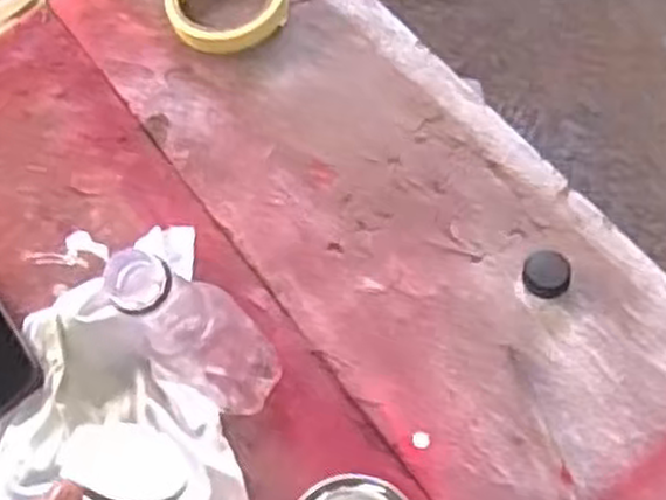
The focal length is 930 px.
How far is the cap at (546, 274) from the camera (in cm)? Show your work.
Opposite edges: (546, 249), (546, 300)
Actual size ≈ 3.3 cm
Size in the image = 300 - 249 = 51 px
Distance = focal length · actual size / size in the image = 930 · 3.3 / 51 = 60.2 cm
